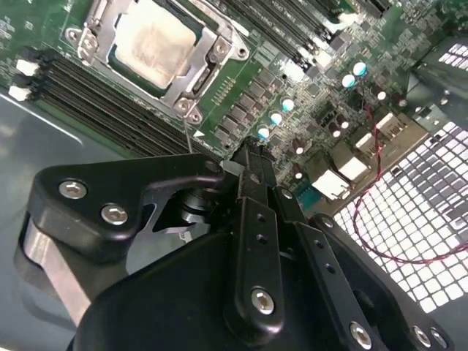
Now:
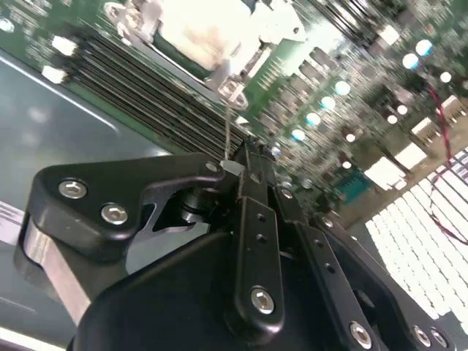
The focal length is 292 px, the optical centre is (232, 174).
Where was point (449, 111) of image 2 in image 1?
[387, 127]
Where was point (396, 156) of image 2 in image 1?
[341, 169]
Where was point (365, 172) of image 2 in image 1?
[313, 184]
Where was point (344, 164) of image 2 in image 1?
[297, 175]
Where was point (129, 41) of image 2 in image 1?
[89, 62]
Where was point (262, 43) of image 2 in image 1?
[209, 63]
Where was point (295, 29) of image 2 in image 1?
[241, 50]
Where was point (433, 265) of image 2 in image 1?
hidden
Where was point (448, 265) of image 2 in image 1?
hidden
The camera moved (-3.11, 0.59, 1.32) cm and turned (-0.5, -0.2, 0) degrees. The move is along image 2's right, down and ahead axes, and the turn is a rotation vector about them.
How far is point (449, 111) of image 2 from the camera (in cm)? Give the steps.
Same point in image 1: (387, 127)
Lens distortion: small
Corrected for the turn = (387, 127) rotated by (0.5, 0.2, 0) degrees = (389, 124)
Parallax in x = 389 - 449 = -60 px
Pixels from centre = 389 - 232 = 157 px
Depth = (focal length · move right - pixels from centre · move ahead) / parallax = (292 · (-3.11) - 157 · 1.32) / (-60) = (-908.12 - 207.24) / (-60) = -1115.36 / (-60) = 18.6 cm
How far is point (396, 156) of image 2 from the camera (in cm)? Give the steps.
Same point in image 1: (341, 169)
Lens distortion: small
Corrected for the turn = (341, 169) rotated by (0.5, 0.2, 0) degrees = (342, 166)
Parallax in x = 342 - 396 = -54 px
Pixels from centre = 342 - 232 = 110 px
Depth = (focal length · move right - pixels from centre · move ahead) / parallax = (292 · (-3.11) - 110 · 1.32) / (-54) = (-908.12 - 145.2) / (-54) = -1053.32 / (-54) = 19.5 cm
